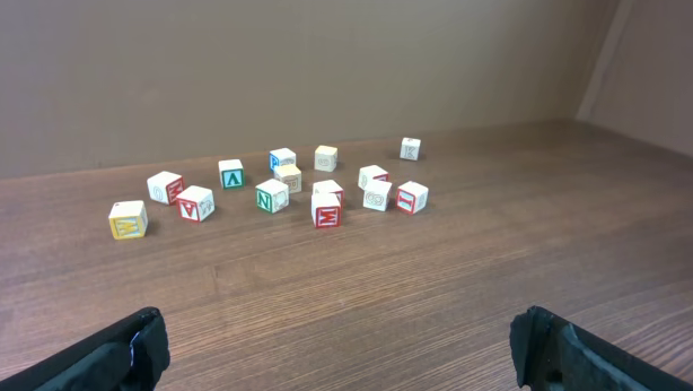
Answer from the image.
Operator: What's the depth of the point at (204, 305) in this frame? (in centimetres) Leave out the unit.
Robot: 32
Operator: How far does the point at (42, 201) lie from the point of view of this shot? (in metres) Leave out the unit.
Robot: 0.45
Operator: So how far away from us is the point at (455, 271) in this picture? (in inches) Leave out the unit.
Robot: 15
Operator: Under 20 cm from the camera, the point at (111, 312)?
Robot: No
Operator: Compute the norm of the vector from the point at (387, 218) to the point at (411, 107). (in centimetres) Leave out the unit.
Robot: 34
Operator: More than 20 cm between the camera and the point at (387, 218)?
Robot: Yes
